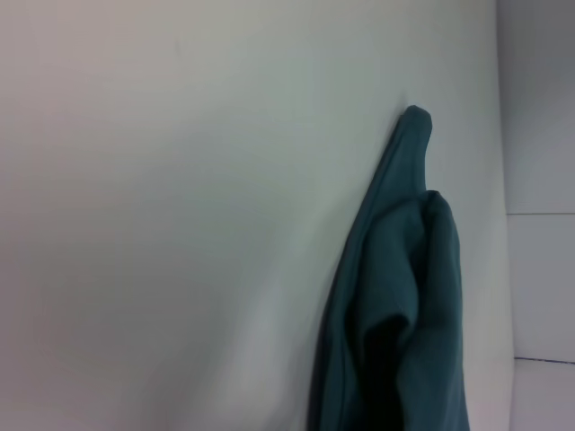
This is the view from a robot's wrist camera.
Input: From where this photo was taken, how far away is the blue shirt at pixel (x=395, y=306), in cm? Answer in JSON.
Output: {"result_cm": 21}
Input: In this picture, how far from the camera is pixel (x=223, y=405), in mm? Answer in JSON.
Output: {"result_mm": 146}
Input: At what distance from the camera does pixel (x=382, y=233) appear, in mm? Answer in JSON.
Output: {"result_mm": 252}
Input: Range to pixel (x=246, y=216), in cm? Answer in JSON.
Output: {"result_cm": 16}
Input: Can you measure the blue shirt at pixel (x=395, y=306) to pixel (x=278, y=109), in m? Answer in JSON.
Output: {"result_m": 0.09}
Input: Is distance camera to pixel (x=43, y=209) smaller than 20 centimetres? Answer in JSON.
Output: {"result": true}
